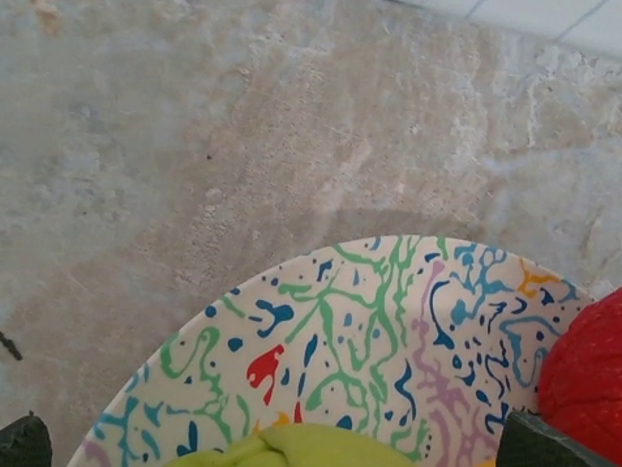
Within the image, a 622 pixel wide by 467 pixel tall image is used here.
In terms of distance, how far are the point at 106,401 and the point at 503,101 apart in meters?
0.200

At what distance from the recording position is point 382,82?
20.7 centimetres

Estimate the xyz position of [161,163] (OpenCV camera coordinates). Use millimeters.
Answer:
(-47, -22, 158)

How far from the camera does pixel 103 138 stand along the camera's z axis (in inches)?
6.04

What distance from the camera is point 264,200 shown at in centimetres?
16.8

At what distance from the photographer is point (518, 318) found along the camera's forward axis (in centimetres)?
18.4

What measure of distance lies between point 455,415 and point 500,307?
0.138ft

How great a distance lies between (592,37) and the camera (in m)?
0.298

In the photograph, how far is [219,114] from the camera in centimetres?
17.3

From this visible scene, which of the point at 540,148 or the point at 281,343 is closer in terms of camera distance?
the point at 281,343

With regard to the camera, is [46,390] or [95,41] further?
[95,41]

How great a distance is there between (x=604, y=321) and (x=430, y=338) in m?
0.049

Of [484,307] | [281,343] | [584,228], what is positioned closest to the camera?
[281,343]

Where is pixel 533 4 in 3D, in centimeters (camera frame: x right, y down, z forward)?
(11.1, -11.4, 27.1)

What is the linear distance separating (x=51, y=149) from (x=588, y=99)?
239 millimetres

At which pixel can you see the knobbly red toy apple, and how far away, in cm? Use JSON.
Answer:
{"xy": [621, 382], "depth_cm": 14.0}

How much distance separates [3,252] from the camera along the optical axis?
0.429 ft

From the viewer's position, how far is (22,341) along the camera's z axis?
0.125 m
